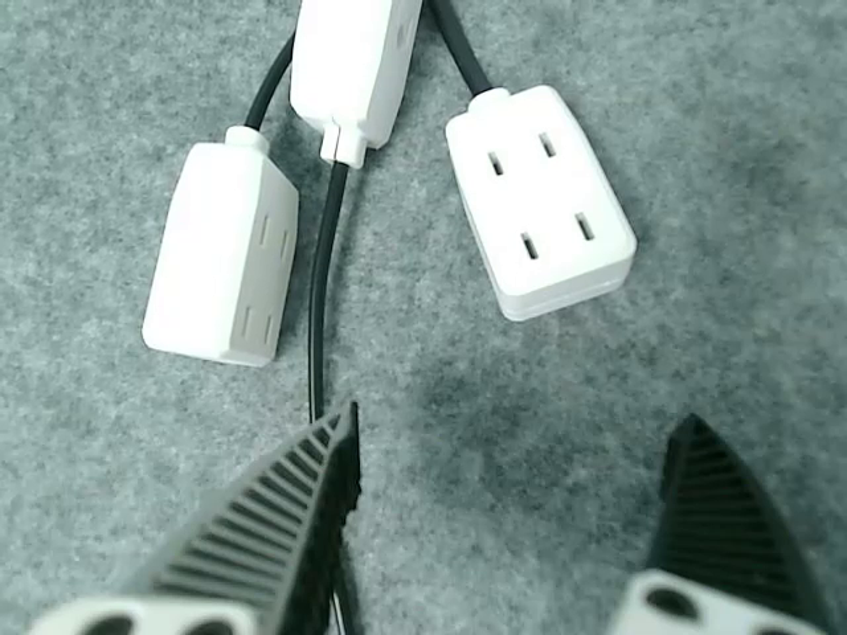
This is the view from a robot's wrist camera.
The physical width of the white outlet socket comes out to 30 mm.
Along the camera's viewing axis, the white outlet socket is 128 mm out.
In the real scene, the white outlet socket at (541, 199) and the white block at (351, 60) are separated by 52 mm, point to point.
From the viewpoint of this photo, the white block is 133 mm away.
